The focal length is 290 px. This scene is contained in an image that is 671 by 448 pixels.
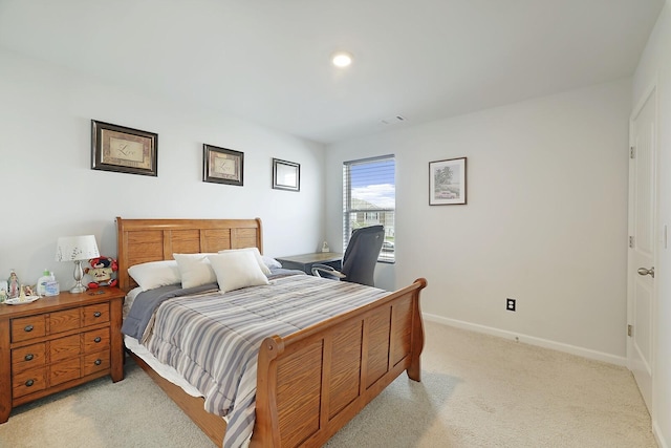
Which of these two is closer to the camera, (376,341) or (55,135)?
(376,341)

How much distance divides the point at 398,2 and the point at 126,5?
1.58 metres

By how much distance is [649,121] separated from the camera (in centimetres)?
198

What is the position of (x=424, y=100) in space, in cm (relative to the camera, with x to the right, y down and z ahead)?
(91, -127, 301)

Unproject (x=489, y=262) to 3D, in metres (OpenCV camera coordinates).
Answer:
(1.70, 0.43, 3.25)

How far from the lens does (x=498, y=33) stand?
192 cm

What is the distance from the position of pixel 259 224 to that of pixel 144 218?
49.2 inches

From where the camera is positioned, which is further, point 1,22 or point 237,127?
point 237,127

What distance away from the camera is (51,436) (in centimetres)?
171

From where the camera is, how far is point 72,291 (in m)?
2.32

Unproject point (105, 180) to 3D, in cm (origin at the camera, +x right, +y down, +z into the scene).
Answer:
(-204, -38, 261)

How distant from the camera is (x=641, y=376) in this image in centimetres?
214

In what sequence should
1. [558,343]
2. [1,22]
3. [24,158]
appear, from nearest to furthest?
1. [1,22]
2. [24,158]
3. [558,343]

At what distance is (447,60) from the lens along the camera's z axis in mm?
2258

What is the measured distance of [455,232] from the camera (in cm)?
347

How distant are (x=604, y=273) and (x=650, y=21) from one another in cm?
194

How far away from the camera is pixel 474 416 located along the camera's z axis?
6.27ft

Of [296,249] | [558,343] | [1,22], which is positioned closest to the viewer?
[1,22]

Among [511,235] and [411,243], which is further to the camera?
[411,243]

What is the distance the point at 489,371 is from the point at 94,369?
3.11 meters

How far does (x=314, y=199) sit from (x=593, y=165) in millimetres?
3302

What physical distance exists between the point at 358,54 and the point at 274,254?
2.67 meters

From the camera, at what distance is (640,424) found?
1813 mm
